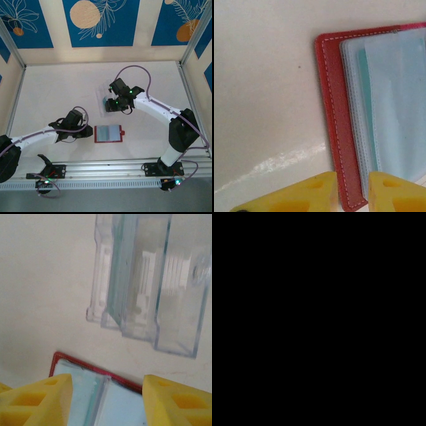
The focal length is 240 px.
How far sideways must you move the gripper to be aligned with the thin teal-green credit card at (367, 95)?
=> right 0.3 in
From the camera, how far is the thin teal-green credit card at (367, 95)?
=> 5.2 in
